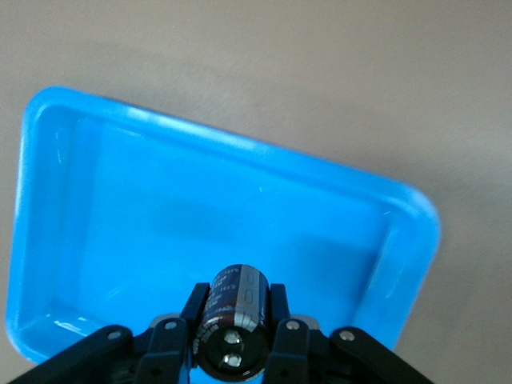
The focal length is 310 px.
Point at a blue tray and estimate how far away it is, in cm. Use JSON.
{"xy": [139, 202], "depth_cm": 27.6}
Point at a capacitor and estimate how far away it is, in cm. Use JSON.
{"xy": [230, 344], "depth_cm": 11.9}
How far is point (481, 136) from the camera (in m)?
0.216
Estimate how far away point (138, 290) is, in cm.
29.3
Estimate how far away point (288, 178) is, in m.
0.247
